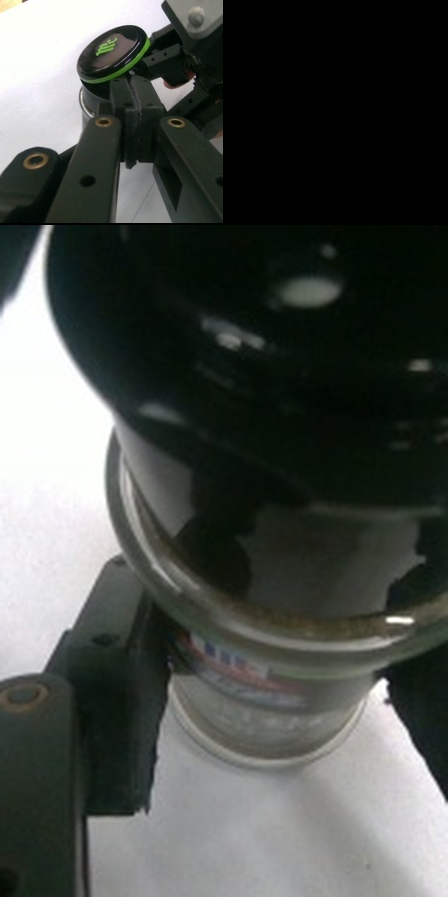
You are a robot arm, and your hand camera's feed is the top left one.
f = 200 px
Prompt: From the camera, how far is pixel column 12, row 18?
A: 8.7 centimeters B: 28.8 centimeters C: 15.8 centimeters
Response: B

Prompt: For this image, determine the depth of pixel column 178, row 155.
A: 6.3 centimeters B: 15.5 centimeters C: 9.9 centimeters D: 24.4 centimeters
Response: A

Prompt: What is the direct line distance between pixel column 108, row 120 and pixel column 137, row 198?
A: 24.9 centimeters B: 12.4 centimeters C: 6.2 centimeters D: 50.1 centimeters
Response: B

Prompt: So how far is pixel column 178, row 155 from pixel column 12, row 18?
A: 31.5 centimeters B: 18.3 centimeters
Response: A

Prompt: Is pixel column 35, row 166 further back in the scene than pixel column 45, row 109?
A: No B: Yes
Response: A

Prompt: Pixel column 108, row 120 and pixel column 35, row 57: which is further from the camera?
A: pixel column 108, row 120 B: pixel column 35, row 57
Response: B

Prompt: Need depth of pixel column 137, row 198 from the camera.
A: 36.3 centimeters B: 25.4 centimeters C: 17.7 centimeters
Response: C

